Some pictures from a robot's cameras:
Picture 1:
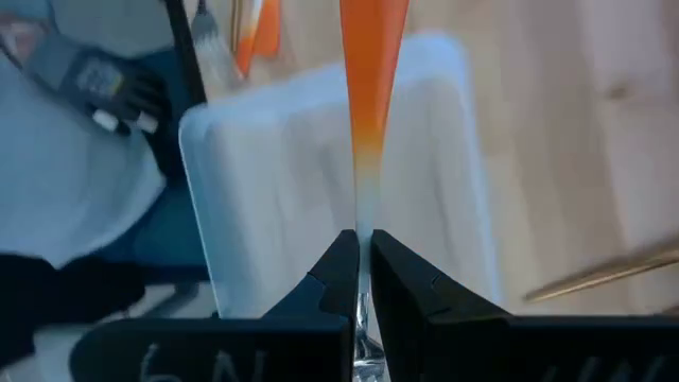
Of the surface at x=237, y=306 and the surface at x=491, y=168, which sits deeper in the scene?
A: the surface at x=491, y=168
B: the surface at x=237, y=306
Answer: B: the surface at x=237, y=306
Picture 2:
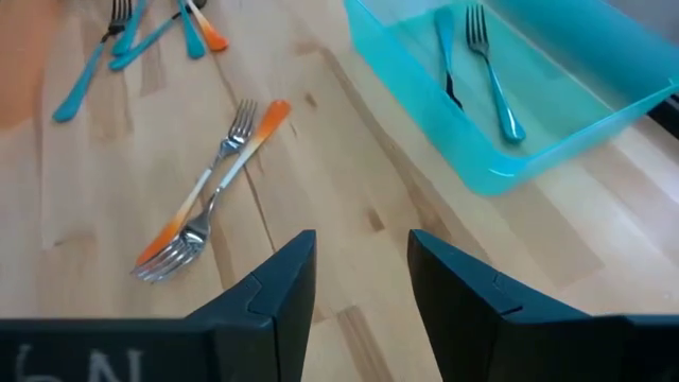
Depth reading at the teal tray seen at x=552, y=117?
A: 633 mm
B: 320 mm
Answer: B: 320 mm
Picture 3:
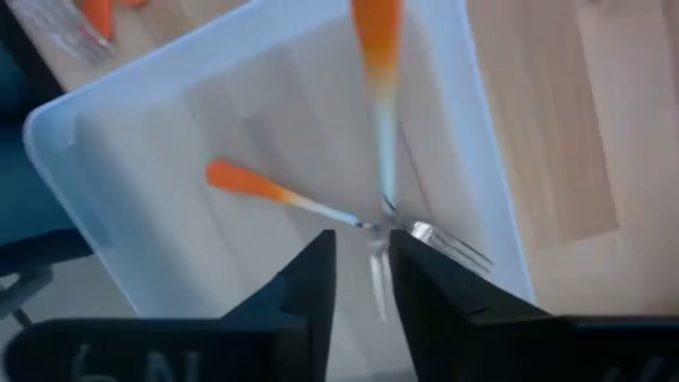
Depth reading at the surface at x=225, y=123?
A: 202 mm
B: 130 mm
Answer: A: 202 mm
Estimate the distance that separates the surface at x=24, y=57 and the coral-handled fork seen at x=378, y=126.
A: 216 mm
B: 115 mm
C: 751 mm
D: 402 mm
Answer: A: 216 mm
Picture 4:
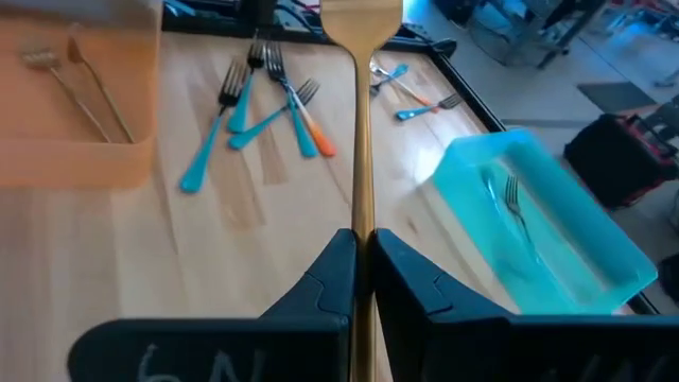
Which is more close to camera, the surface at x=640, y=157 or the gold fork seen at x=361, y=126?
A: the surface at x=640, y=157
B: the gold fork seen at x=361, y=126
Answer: B: the gold fork seen at x=361, y=126
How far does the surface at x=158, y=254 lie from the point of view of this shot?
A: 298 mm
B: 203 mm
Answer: A: 298 mm
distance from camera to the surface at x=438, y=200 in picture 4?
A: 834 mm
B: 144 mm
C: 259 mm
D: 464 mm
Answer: D: 464 mm
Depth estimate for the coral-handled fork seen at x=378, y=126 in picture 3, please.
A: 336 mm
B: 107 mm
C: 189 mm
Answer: C: 189 mm
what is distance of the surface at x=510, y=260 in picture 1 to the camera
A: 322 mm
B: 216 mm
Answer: B: 216 mm
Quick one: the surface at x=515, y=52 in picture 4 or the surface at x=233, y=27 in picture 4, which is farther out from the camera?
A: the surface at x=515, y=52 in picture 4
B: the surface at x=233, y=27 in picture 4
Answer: A: the surface at x=515, y=52 in picture 4
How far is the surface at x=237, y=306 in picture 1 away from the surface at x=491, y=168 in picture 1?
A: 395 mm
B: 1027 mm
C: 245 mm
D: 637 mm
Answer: C: 245 mm
